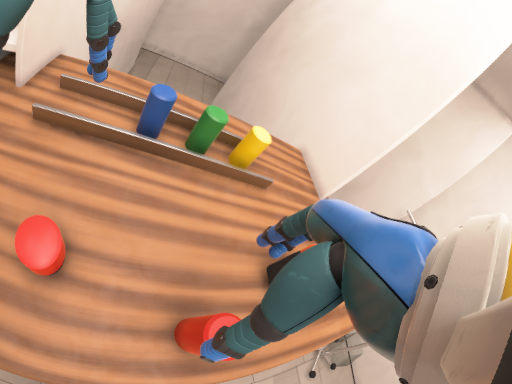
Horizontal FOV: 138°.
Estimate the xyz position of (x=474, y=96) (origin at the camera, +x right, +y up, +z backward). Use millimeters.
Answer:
(1453, 635, -770)

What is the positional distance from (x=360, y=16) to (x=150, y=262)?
123.5 cm

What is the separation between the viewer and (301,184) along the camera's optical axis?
702 millimetres

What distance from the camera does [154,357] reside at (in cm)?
20.3

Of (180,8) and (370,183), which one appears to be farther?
(180,8)

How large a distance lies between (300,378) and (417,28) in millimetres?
1971

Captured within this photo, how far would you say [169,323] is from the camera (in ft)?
0.809

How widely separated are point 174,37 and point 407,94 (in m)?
2.663

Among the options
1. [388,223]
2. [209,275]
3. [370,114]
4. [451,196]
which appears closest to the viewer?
[388,223]

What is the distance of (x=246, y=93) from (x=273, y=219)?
120.8cm

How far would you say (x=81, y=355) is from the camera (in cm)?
14.3

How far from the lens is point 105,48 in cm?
11.3

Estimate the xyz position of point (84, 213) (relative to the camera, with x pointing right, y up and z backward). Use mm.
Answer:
(-259, -32, -248)

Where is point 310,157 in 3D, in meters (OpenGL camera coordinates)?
(0.213, 0.135, -0.808)

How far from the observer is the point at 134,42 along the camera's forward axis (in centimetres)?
118.9

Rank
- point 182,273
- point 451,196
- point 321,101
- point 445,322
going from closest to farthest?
1. point 445,322
2. point 182,273
3. point 321,101
4. point 451,196

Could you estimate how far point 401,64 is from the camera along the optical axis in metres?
0.528

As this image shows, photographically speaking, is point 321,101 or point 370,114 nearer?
point 370,114

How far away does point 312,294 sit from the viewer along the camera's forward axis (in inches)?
2.94

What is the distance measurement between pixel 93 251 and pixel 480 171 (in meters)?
2.001

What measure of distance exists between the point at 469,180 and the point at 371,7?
4.380 feet

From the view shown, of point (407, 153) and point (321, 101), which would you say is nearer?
point (321, 101)

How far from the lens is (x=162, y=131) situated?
44.1 centimetres
